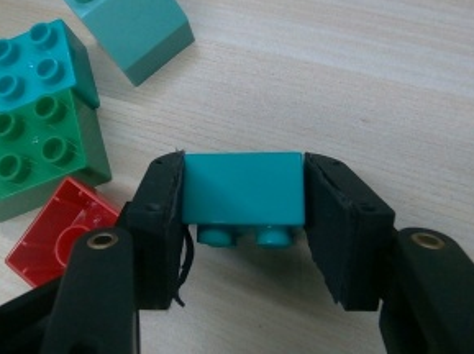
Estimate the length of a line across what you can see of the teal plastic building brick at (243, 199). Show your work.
Real size ≈ 2.0 cm
Endpoints: (243, 153), (243, 233)
Size in pixels = 233 - 153 = 80 px
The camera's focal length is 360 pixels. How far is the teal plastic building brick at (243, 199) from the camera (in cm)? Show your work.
Distance from the camera = focal length * real size / size in pixels = 360 * 2.0 / 80 = 9.0 cm
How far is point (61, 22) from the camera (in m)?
0.14
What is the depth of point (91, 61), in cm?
15.2
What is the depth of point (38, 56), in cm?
13.3
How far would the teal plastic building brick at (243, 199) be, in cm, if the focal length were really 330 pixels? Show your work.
Distance from the camera = focal length * real size / size in pixels = 330 * 2.0 / 80 = 8.2 cm
